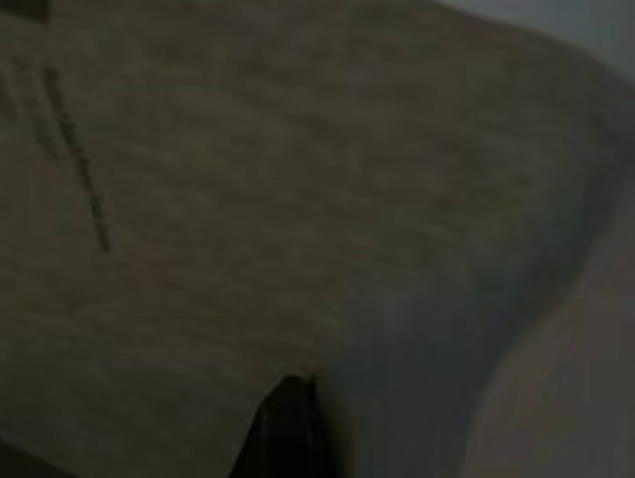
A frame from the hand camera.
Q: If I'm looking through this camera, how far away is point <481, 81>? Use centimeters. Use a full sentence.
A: Looking through the camera, point <481, 81> is about 8.6 cm away.
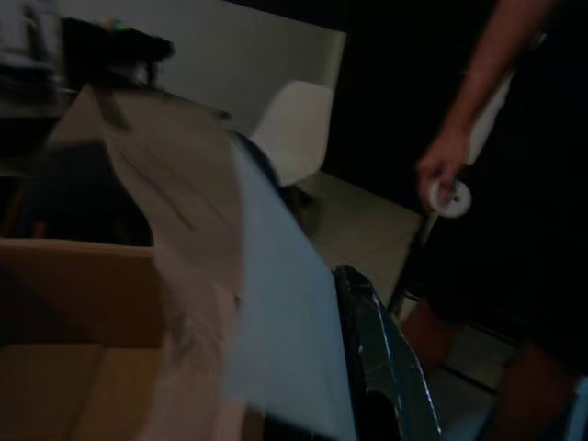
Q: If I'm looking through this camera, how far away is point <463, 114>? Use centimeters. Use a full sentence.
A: Looking through the camera, point <463, 114> is about 61.8 cm away.
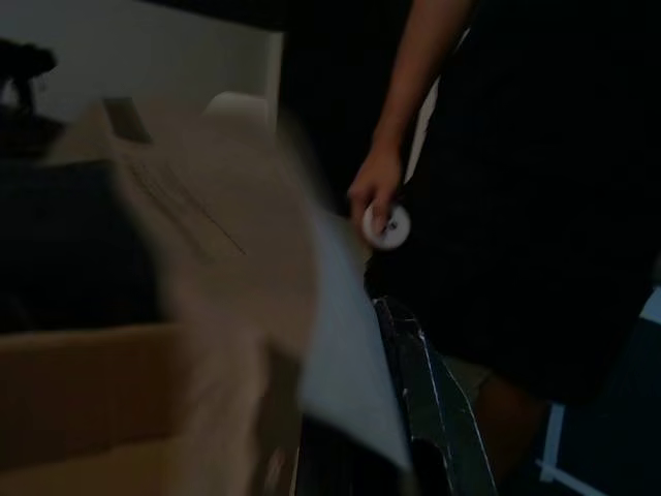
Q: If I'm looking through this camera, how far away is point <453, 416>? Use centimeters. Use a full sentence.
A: Looking through the camera, point <453, 416> is about 6.9 cm away.
